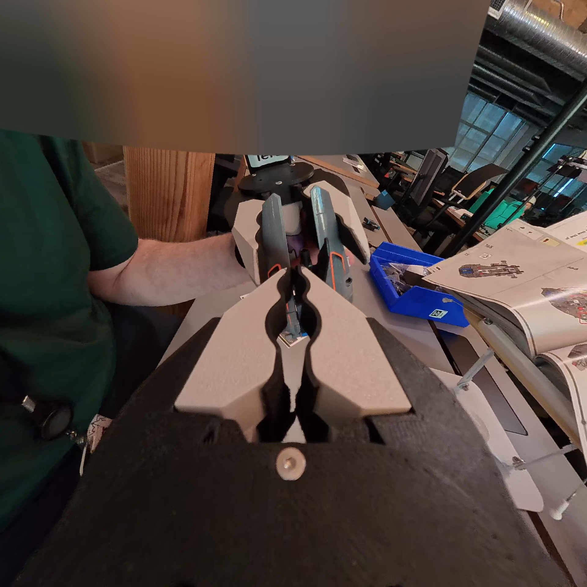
**What depth does the camera see the blue bin at (413, 298) at?**
Approx. 61 cm.

**What's the as-the-crow-flies distance from the spot at (486, 73) to the blue bin at (413, 298)?**
Approx. 684 cm.

**Estimate the distance from the camera to the open instruction booklet at (524, 286).**
Approx. 37 cm.

**Does the spot at (486, 73) lie beyond 900 cm of the camera? Yes or no?**
No.

**Is the camera more than 24 cm away from the wings at (273, 235)? Yes or no?**
No.

**How far does the camera sit from the spot at (339, 330)?**
Approx. 9 cm.

